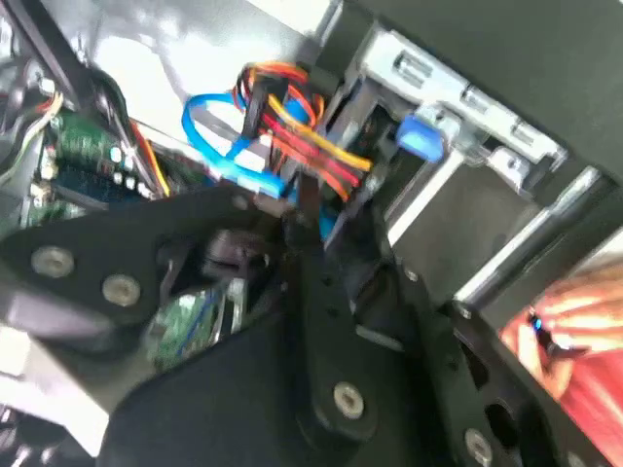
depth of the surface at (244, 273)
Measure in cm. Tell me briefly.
From where the picture was taken, the surface at (244, 273) is about 11.0 centimetres away.
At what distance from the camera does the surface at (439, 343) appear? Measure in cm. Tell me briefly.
The range from the camera to the surface at (439, 343) is 9.0 centimetres.
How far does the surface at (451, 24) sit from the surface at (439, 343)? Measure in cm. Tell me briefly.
Taking depth into account, the surface at (439, 343) and the surface at (451, 24) are 8.3 centimetres apart.
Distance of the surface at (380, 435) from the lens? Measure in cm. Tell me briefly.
The range from the camera to the surface at (380, 435) is 6.9 centimetres.
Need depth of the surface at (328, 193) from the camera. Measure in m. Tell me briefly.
The distance from the camera to the surface at (328, 193) is 0.154 metres.
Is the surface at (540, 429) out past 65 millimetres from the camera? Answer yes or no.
yes
